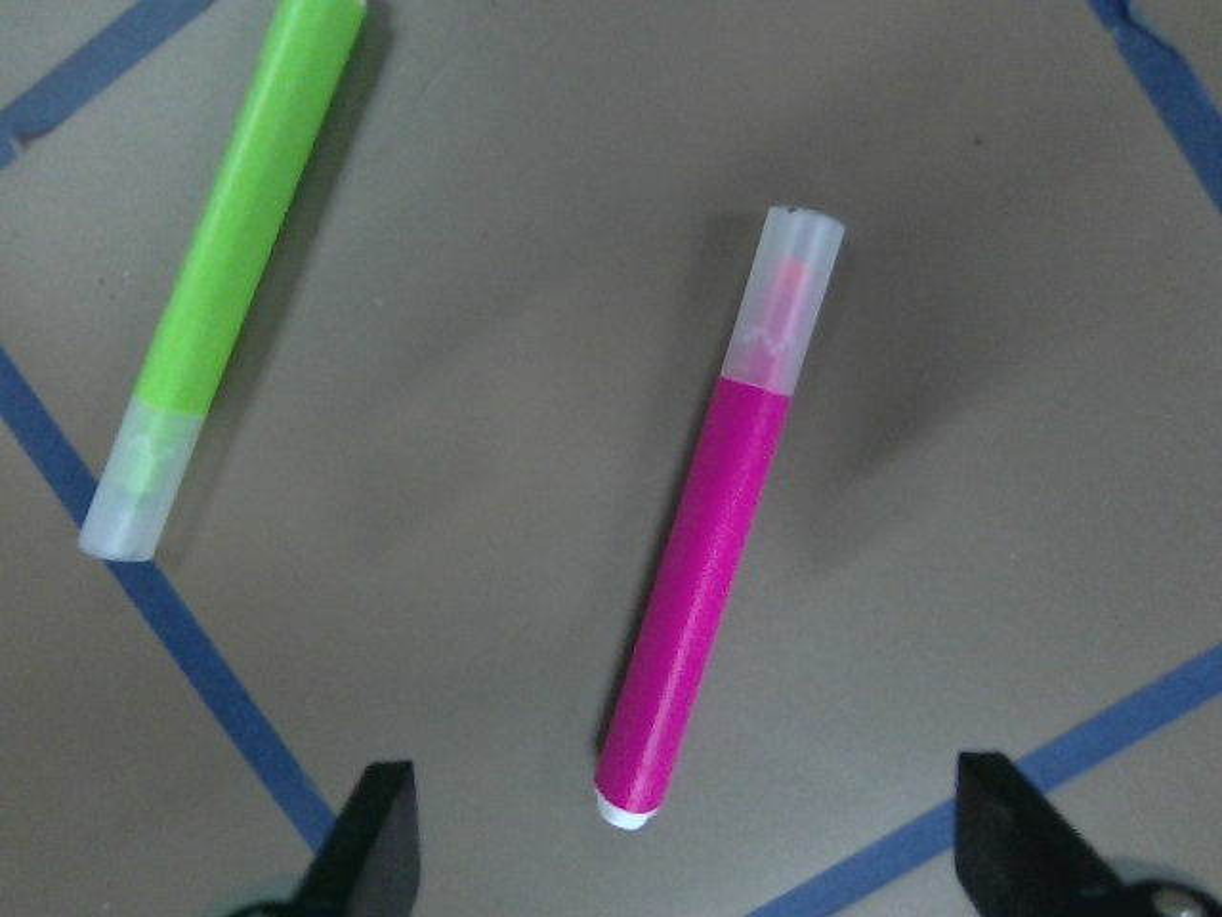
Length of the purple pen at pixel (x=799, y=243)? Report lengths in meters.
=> It comes to about 0.132 meters.
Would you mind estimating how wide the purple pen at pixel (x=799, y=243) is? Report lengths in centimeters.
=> Close to 1.5 centimeters.
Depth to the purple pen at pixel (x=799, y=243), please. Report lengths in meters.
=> 0.173 meters from the camera.
